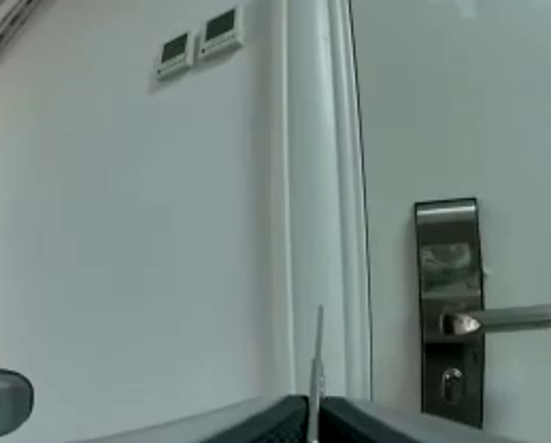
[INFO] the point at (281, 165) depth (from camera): 0.41 meters
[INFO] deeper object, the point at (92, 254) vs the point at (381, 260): the point at (92, 254)
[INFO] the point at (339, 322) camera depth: 0.36 meters
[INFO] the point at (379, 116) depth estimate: 0.37 meters
